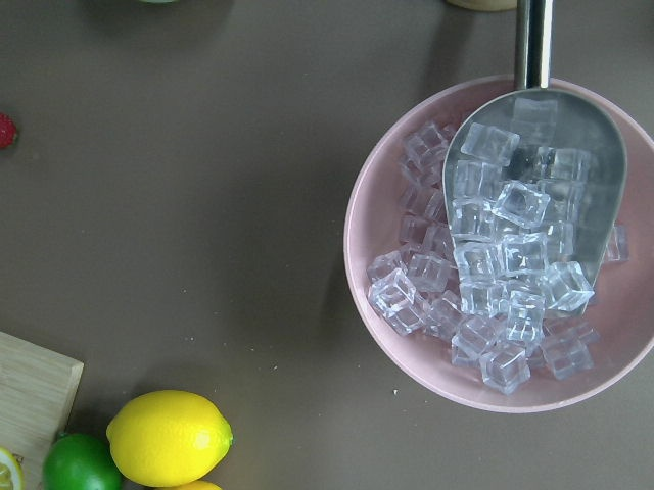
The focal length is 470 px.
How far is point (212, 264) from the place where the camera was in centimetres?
38.8

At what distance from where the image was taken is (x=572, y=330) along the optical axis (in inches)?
11.85

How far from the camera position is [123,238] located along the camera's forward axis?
1.291ft

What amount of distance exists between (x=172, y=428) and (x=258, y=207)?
0.176m

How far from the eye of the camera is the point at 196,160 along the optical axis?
38.9 centimetres

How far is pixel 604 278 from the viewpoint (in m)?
0.326

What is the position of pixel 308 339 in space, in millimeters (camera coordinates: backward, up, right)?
(-383, -78, -16)

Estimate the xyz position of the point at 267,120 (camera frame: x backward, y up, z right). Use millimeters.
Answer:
(-385, 100, -50)

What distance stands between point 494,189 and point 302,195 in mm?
155

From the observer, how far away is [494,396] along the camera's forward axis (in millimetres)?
291

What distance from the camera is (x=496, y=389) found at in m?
0.299

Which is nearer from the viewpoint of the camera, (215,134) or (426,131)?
(426,131)

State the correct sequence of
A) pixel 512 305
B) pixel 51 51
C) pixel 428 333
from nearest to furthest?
pixel 512 305 < pixel 428 333 < pixel 51 51

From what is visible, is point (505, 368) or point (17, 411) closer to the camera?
point (505, 368)

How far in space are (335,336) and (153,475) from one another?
163mm

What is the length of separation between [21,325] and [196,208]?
18.0 centimetres

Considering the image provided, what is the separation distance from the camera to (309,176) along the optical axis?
0.383 metres

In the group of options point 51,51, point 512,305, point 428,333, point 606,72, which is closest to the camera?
point 512,305

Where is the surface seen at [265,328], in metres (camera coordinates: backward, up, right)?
(-0.385, -0.069, -0.051)

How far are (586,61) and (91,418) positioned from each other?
0.493 metres

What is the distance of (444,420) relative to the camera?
1.231ft

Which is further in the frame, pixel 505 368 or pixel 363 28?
pixel 363 28

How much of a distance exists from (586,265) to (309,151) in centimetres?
21.6
